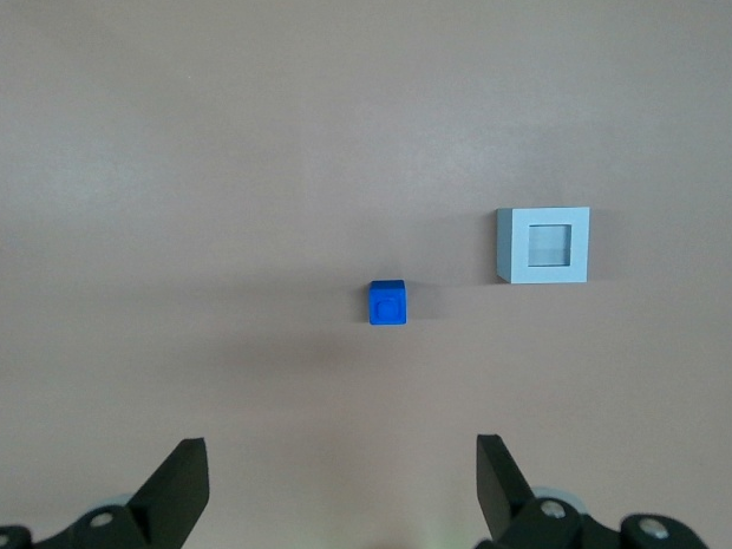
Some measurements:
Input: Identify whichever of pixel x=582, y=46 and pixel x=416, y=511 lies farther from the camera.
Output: Pixel x=416, y=511
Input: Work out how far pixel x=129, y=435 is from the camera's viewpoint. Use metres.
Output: 0.697 m
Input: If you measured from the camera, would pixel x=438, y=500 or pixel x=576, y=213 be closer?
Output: Pixel x=576, y=213
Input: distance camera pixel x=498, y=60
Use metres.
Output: 0.587 m
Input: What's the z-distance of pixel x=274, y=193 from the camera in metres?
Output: 0.629 m
